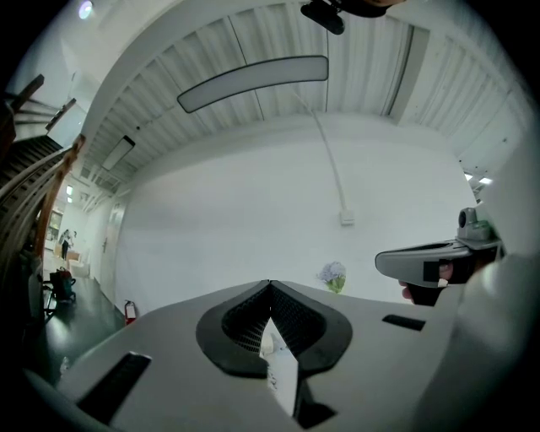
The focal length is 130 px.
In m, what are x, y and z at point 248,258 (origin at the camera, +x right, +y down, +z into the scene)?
(-0.133, 0.273, 0.804)

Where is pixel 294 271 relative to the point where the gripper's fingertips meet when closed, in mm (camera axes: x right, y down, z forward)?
(142, 271, 606)

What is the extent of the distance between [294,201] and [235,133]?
1079 mm

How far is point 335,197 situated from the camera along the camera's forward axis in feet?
2.599

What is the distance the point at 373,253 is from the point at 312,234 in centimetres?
40.0

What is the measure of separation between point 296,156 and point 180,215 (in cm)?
116.6

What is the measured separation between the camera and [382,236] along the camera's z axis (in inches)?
25.18

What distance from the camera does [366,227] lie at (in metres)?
0.685

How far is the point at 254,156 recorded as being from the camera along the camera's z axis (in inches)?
42.19

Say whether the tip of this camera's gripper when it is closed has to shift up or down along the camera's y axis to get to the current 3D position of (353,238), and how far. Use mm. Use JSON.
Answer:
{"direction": "down", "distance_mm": 77}

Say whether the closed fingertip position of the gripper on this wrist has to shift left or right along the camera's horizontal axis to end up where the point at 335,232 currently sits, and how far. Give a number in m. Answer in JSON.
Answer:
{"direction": "right", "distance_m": 0.401}

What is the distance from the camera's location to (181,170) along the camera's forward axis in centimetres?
129.7

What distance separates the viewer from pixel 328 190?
2.688 feet

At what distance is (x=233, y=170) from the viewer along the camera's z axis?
1074mm

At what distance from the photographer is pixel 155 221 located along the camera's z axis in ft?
3.780

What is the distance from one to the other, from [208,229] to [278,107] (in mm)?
1394

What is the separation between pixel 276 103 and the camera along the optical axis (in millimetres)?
1055

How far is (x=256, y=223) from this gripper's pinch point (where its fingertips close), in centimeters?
76.4

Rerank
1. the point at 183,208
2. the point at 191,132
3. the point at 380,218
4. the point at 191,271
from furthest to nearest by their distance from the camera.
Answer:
the point at 191,132 → the point at 183,208 → the point at 191,271 → the point at 380,218

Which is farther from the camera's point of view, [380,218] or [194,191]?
[194,191]

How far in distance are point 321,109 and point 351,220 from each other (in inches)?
49.10

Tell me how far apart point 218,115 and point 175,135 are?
2.319ft

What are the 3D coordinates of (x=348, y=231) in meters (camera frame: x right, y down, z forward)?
(0.488, 0.091, 0.709)

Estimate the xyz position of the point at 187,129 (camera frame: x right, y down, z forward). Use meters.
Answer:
(-1.028, -1.112, 1.264)

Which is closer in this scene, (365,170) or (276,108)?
(365,170)

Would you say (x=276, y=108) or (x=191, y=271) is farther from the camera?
(x=276, y=108)

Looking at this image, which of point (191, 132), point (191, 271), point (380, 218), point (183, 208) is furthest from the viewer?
point (191, 132)
